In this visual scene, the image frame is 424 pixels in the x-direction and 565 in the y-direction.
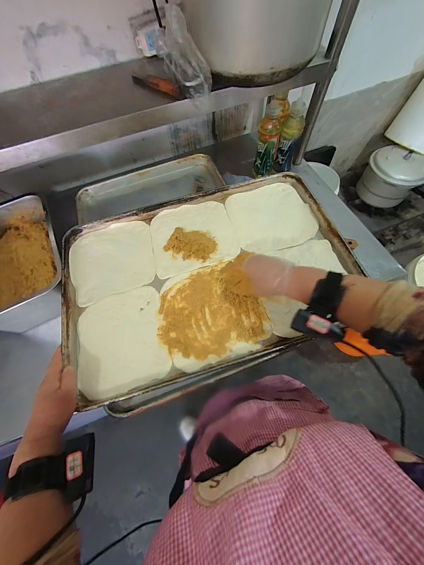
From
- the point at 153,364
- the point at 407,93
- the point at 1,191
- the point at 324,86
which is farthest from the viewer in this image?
the point at 407,93

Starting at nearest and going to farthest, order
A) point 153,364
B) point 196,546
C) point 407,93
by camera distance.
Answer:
point 196,546 → point 153,364 → point 407,93

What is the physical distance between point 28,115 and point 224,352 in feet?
2.436

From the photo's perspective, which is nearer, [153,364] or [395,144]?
[153,364]

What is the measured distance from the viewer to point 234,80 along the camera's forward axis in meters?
0.474

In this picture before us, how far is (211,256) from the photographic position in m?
0.481

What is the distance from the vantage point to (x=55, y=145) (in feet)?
1.635

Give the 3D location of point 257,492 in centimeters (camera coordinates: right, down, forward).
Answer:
(4.2, 19.6, 19.9)

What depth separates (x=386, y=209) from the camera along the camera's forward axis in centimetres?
121.0

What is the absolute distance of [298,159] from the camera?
2.606ft

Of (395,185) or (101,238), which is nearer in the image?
(101,238)

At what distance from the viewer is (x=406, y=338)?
246 mm

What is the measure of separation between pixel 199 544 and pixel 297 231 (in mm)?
512

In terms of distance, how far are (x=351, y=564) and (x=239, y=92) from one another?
114.0 centimetres

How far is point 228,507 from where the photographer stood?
7.77 inches

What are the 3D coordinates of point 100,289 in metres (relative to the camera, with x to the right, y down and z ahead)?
(-0.246, 0.015, 0.467)

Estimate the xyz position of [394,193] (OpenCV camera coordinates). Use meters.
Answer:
(0.960, -0.466, 1.118)

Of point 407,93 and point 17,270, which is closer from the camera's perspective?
point 17,270

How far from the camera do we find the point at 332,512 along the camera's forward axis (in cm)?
16.8

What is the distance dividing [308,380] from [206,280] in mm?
1119

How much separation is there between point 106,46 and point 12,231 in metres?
0.602

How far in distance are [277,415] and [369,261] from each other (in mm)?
568

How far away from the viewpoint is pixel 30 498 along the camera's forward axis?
26.2cm
